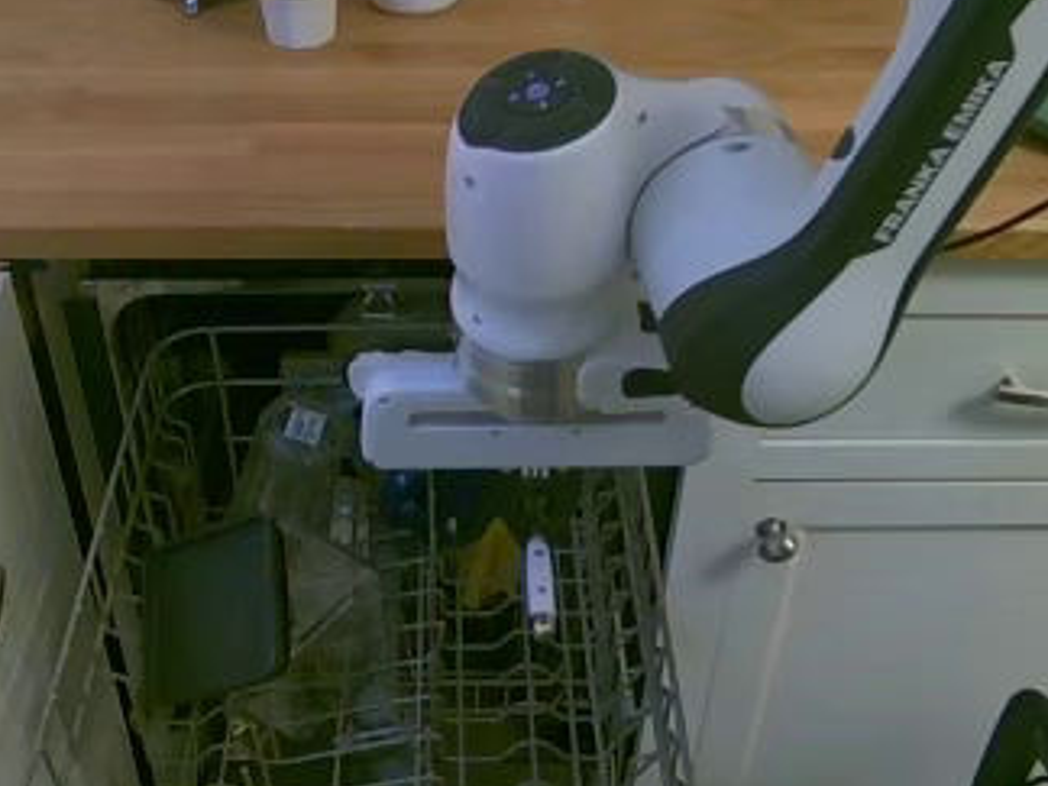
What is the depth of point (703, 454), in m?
0.710
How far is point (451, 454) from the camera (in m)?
0.721
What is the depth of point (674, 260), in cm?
55.7
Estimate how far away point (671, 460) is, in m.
0.718
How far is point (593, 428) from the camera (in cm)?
70.0
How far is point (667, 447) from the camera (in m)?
0.709
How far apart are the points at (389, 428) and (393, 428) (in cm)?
0.2
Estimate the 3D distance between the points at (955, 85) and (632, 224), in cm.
17.1
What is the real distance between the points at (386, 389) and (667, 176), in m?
0.195
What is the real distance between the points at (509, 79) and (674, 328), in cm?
13.2
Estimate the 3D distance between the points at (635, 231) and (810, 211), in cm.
10.4
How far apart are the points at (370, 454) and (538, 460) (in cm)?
9.5
